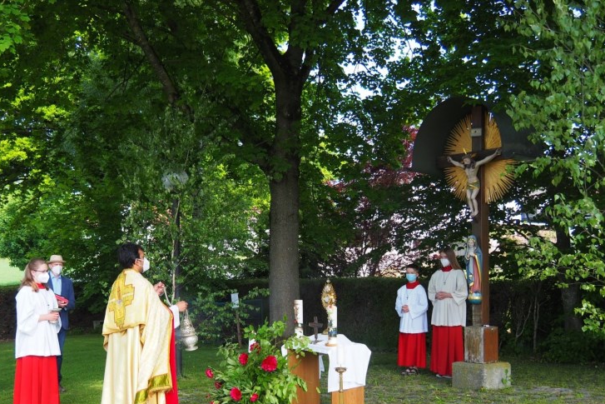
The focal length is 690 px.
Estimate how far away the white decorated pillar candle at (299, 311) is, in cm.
835.9
